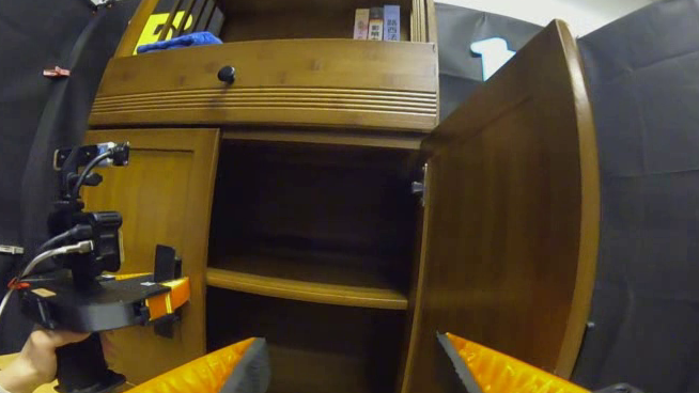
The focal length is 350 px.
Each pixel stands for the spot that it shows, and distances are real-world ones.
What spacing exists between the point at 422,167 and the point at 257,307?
2.017ft

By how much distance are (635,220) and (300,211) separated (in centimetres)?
92.3

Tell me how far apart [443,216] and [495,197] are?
116mm

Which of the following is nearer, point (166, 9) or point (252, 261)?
point (252, 261)

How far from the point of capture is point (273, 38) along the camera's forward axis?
2.817ft

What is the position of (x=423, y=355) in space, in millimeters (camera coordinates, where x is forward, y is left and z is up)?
(331, -81, -197)

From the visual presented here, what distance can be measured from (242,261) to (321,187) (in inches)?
11.96

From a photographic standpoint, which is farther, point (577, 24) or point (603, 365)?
point (577, 24)

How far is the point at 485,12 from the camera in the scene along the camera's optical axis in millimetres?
1057

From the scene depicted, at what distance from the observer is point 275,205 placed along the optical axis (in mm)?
810

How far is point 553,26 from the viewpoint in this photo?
13.3cm

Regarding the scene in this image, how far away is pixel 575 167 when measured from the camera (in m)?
0.126

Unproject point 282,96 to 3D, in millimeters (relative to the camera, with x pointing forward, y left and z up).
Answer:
(431, 89, 150)

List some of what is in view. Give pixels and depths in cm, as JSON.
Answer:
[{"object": "blue cloth", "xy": [181, 42], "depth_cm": 50.0}, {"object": "drawer", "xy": [270, 78], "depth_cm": 43.7}, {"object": "shelf", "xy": [303, 281], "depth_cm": 49.4}]

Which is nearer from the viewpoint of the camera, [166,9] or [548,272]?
[548,272]

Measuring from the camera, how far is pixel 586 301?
11.5 centimetres

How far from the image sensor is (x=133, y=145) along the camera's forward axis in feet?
1.437

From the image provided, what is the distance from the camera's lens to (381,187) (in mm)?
814
